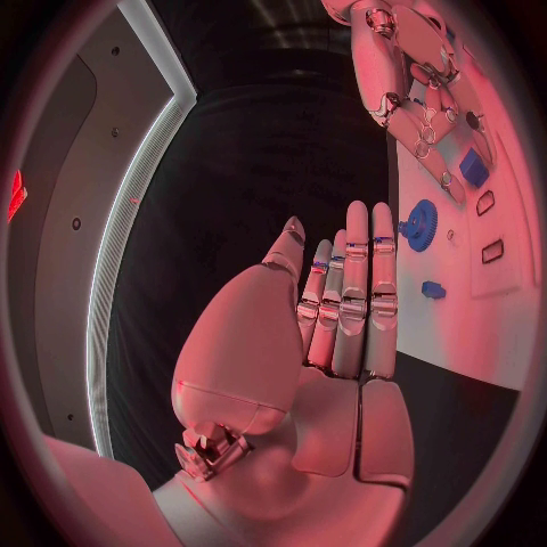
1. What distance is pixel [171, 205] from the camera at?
Approximately 791 mm.
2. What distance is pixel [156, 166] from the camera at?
Approximately 923 mm.
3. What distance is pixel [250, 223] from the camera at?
Approximately 660 mm.
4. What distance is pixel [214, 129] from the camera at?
Approximately 832 mm.
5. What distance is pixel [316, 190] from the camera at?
Approximately 626 mm.
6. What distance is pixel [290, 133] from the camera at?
Approximately 702 mm.
